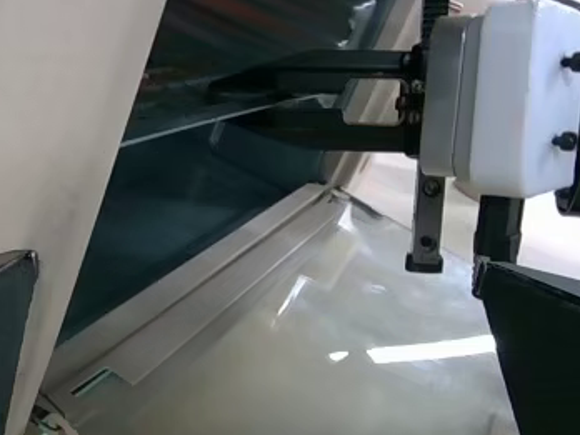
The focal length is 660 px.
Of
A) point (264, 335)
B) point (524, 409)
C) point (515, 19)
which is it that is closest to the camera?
point (524, 409)

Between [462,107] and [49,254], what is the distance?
13.0 cm

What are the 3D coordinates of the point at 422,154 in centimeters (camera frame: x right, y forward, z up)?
(4.0, 20.7, 1.9)

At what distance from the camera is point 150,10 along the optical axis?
100 mm

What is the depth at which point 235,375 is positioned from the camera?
0.232 metres

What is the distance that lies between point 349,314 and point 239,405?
92 millimetres

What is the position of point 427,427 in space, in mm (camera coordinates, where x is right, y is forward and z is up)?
(51, 254, -80)

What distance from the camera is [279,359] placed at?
25.1 centimetres

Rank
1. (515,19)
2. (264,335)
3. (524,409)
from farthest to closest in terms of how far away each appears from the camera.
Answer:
(264,335), (515,19), (524,409)

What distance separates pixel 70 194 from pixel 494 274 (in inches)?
2.70

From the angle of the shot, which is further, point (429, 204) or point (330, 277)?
point (330, 277)

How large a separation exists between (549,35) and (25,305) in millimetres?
158

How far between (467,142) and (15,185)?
0.132 metres

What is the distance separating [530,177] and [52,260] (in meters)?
0.138

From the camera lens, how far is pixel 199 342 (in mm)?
232

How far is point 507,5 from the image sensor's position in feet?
0.615

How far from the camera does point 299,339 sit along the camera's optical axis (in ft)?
0.875

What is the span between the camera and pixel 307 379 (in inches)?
9.77

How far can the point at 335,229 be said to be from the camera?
366 mm

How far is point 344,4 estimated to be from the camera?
338mm

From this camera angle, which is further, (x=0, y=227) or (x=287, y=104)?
(x=287, y=104)

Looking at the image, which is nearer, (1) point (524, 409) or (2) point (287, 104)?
(1) point (524, 409)

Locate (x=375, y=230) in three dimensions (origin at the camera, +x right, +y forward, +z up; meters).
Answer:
(0.048, 0.386, -0.008)
